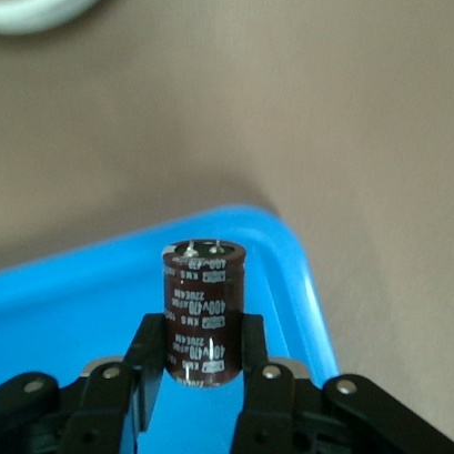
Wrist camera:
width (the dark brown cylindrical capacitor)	1.1 inches
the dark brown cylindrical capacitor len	2.0 inches
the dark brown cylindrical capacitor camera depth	5.8 inches
